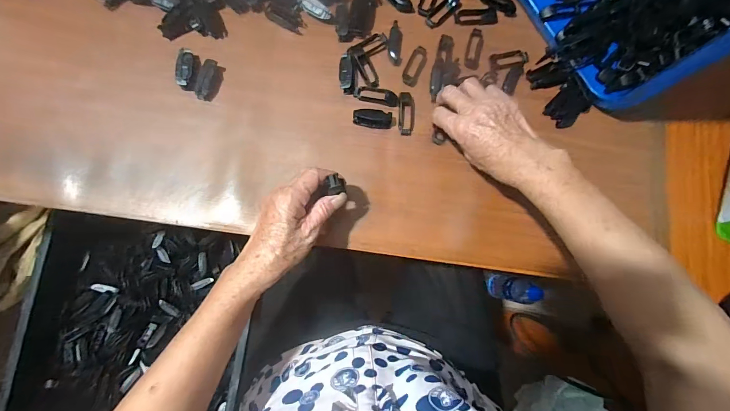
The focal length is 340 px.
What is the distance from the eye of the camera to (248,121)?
42.9cm

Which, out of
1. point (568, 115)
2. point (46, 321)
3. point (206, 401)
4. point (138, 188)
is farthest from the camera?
point (46, 321)

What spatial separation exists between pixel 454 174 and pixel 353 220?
13.9cm

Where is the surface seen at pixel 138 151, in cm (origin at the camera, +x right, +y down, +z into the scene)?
(-27.3, -6.5, 40.6)

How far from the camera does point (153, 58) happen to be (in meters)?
0.431

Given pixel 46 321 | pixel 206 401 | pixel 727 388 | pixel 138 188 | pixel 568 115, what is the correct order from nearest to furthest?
pixel 727 388 → pixel 206 401 → pixel 138 188 → pixel 568 115 → pixel 46 321

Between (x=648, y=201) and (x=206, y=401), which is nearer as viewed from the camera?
(x=206, y=401)

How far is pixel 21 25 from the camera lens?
0.434 m

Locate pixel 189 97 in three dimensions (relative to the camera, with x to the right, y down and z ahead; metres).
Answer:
(-0.220, -0.135, 0.423)

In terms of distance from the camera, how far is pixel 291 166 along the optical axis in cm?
41.1

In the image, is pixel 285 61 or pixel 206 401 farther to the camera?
pixel 285 61

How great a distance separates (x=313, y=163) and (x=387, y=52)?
178 mm

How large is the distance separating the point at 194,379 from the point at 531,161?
1.214ft

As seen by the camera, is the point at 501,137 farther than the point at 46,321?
No

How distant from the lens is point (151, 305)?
0.719m

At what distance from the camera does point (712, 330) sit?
24.4 centimetres

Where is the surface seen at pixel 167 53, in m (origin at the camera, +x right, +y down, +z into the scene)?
(-0.255, -0.196, 0.435)

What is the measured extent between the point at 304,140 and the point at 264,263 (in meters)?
0.174

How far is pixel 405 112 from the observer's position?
432 millimetres

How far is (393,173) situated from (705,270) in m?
0.424

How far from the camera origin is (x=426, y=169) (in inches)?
16.77

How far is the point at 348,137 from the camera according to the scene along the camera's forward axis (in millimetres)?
423

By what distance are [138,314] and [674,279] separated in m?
0.880
